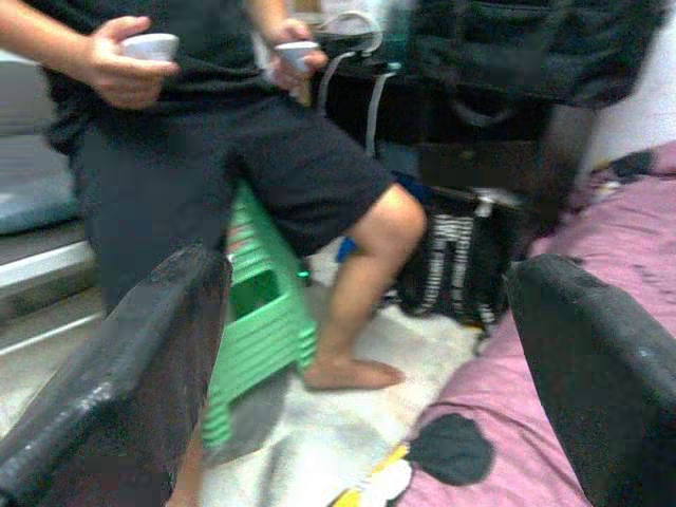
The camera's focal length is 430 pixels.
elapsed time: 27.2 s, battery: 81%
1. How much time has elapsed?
27.2 s
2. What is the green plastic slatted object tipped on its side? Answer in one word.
Stool
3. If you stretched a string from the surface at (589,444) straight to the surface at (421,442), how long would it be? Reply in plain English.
The vector from the surface at (589,444) to the surface at (421,442) has a length of 44.7 centimetres.
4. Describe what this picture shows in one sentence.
Between two dark gripper fingers, a barefoot person in dark shorts holds a small white cup or bowl in each hand in a cluttered room with pinkish-purple fabric on the right.
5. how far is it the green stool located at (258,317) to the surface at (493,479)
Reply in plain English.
The distance of the green stool located at (258,317) from the surface at (493,479) is about 55.6 centimetres.
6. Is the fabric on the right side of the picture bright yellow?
No, it is pinkish-purple.
